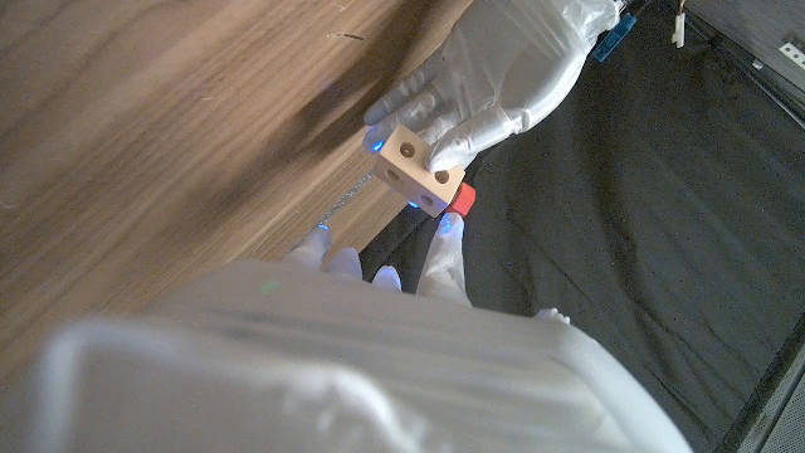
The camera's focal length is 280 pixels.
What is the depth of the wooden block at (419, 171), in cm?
22.1
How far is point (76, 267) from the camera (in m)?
0.18
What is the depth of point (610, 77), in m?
0.78
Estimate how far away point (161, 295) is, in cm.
25.4
